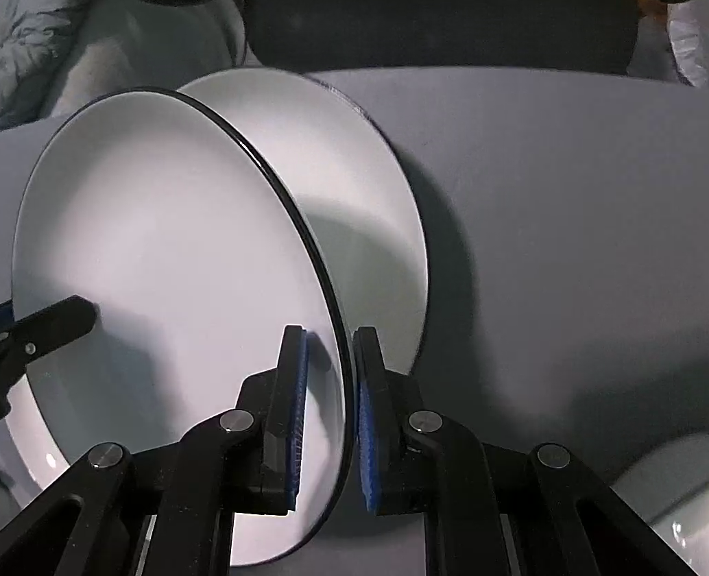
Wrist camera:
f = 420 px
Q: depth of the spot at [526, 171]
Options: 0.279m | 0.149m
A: 0.149m
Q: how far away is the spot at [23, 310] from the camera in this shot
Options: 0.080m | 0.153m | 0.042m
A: 0.153m
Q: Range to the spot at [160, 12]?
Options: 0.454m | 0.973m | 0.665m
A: 0.665m
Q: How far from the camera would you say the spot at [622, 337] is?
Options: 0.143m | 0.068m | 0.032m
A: 0.143m
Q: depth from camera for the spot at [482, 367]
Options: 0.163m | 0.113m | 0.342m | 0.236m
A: 0.163m
